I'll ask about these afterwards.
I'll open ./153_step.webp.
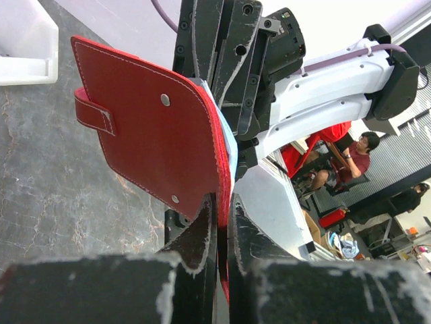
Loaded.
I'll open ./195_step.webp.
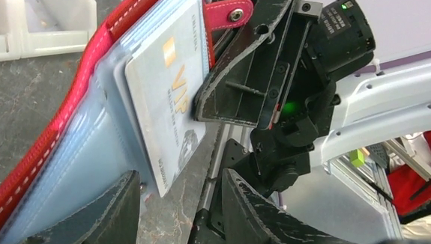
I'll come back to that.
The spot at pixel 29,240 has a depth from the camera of 0.07 m.
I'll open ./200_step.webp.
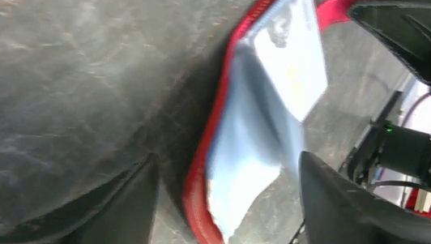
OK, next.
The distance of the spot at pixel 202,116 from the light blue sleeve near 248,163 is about 0.04 m.
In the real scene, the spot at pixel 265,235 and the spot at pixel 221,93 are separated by 0.15 m, point to point.
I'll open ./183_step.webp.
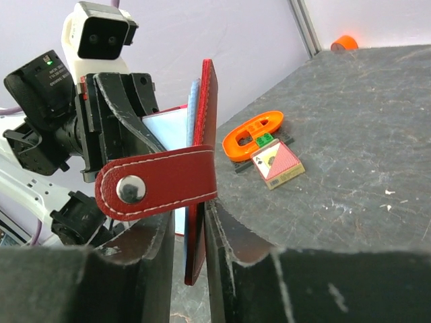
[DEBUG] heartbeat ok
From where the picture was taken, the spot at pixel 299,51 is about 0.92 m away.
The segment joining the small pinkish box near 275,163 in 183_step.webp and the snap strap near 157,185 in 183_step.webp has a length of 0.43 m.
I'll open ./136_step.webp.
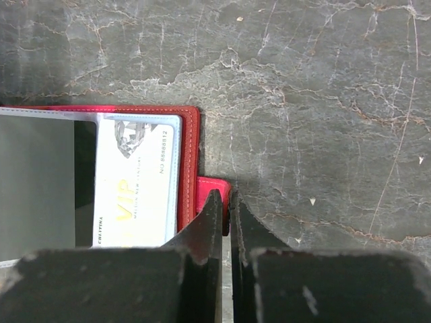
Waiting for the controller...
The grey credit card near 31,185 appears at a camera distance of 0.16 m.
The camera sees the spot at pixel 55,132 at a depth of 0.16 m.
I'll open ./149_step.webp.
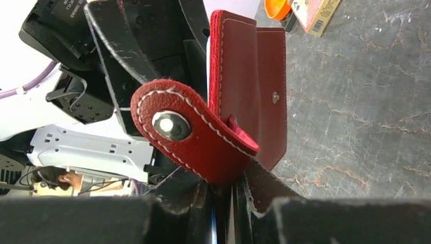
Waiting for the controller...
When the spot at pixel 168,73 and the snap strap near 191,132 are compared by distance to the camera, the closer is the snap strap near 191,132.
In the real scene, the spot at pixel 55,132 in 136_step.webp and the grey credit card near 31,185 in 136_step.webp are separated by 0.03 m, point to point.
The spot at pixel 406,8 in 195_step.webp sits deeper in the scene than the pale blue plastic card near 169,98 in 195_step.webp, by 0.48 m.
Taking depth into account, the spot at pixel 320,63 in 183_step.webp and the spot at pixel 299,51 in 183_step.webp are 0.15 m apart.
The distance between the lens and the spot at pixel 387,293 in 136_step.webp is 0.03 m.
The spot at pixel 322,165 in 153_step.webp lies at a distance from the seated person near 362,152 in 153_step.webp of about 0.48 m.
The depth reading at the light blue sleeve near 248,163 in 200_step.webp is 0.20 m.
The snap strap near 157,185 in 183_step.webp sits 0.10 m from the camera.
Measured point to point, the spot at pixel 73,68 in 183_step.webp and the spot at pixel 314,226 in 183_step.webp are 0.34 m apart.
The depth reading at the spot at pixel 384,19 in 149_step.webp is 0.26 m.
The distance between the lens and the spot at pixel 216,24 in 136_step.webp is 0.17 m.
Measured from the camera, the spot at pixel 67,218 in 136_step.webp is 0.18 m away.
